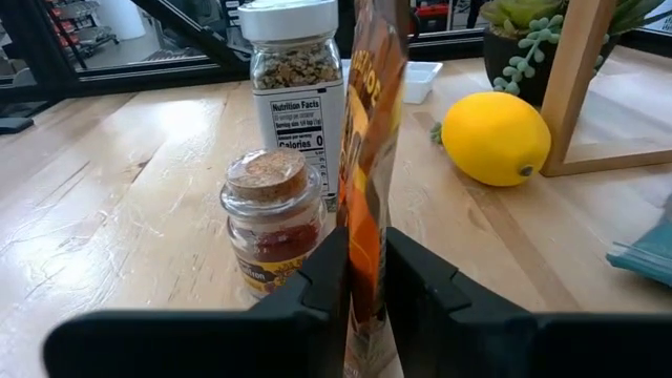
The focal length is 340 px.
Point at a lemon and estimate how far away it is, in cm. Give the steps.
Position in the image: (496, 135)
Endpoints: (446, 113), (543, 162)
Size in pixels = √((543 - 446)² + (162 - 113)²) = 109 px
Real size ≈ 5.9 cm
Distance = focal length × real size / size in pixels = 340 × 5.9 / 109 = 18.4 cm
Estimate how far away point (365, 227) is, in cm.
8.4
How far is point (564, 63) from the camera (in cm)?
17.8
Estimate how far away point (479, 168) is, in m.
0.188
